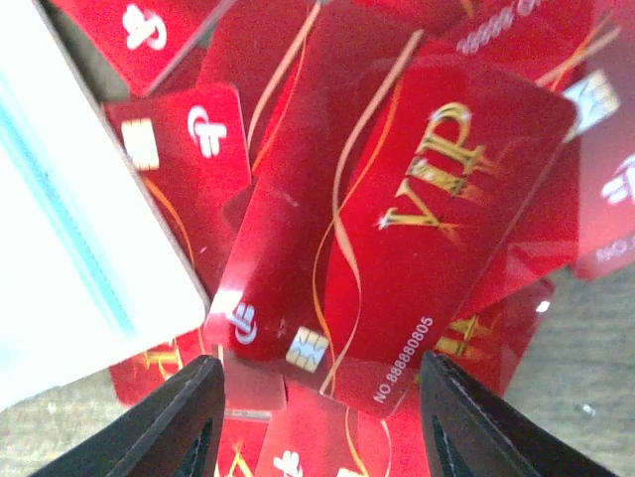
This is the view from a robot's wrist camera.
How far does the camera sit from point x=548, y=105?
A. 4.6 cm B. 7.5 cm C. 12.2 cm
B.
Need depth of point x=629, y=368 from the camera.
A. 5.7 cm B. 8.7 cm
B.
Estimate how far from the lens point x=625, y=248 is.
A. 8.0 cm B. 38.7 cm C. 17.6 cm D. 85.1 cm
A.
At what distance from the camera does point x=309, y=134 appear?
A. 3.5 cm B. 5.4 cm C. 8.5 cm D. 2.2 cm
C.
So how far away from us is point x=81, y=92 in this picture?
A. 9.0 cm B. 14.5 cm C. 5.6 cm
A.
